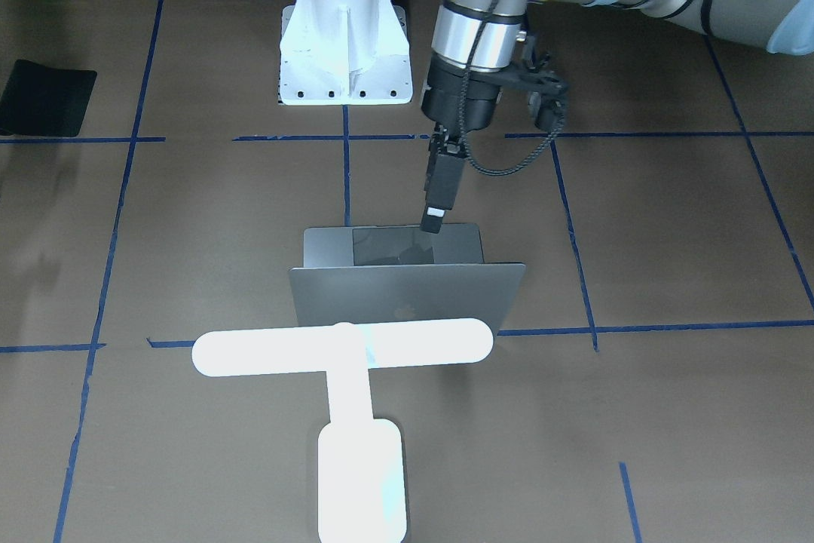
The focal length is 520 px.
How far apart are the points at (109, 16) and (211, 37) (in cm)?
22.2
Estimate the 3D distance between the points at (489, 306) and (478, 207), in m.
0.27
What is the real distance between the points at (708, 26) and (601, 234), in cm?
34.8
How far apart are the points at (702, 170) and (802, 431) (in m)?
0.49
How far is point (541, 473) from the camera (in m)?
0.76
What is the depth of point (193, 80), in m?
1.03
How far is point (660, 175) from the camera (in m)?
1.00
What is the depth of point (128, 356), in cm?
80.7
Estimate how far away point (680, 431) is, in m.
0.80
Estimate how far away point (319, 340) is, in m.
0.48
